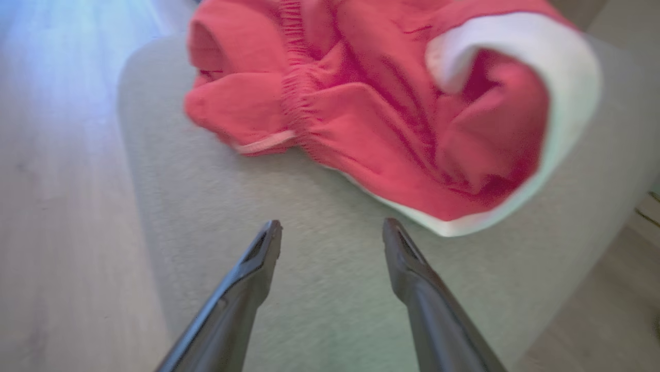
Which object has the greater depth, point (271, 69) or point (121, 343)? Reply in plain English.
Of point (271, 69) and point (121, 343), the more distant from the viewpoint is point (121, 343).
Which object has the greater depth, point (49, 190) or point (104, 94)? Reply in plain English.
Of point (49, 190) and point (104, 94), the more distant from the viewpoint is point (104, 94).
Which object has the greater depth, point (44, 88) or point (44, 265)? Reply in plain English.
Of point (44, 88) and point (44, 265), the more distant from the viewpoint is point (44, 88).
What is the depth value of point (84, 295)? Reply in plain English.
From the viewpoint of this photo, point (84, 295) is 18.0 in away.
